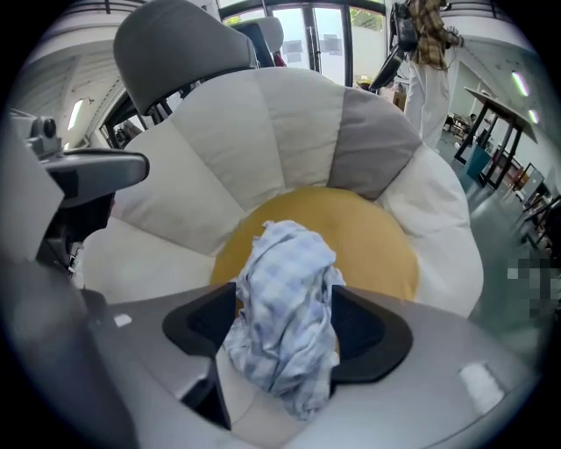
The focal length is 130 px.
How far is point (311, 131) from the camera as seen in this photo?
276 millimetres

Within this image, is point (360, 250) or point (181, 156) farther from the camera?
point (181, 156)

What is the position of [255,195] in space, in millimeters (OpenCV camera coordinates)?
(-68, -60, 313)

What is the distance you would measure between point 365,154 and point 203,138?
1.225 ft

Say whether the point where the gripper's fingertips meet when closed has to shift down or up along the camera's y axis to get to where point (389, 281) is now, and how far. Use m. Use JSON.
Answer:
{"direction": "down", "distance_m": 0.029}

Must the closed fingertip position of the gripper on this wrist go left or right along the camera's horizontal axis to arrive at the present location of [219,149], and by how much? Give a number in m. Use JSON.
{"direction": "left", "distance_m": 0.134}

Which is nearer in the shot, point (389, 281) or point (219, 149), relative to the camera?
point (389, 281)

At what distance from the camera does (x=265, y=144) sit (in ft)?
0.90

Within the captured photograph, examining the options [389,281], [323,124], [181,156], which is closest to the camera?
[389,281]

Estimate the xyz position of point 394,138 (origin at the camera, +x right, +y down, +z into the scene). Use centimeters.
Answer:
(27.2, -20.3, 23.3)

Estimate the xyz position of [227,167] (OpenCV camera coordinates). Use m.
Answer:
(-0.126, -0.119, 0.271)

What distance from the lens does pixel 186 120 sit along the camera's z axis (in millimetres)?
213

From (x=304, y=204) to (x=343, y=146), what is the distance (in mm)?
189

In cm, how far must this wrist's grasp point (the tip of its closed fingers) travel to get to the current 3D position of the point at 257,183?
24.5

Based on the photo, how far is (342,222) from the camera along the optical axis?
8.36 inches

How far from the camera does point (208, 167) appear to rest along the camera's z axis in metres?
0.26

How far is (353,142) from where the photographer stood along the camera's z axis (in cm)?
27.2

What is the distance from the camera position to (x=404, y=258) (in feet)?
0.49

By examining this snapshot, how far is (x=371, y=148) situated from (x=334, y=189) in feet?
0.45

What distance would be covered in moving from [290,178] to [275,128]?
0.12m

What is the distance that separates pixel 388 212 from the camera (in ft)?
0.78

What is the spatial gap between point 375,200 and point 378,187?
0.110 ft

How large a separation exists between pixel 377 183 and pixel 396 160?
0.08m

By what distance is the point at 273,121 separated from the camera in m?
0.26

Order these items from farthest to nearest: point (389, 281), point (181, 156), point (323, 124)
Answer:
point (323, 124), point (181, 156), point (389, 281)

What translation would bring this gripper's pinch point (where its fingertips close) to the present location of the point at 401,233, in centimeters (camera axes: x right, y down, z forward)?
(21.4, -3.0, 7.9)

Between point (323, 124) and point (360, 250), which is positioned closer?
point (360, 250)
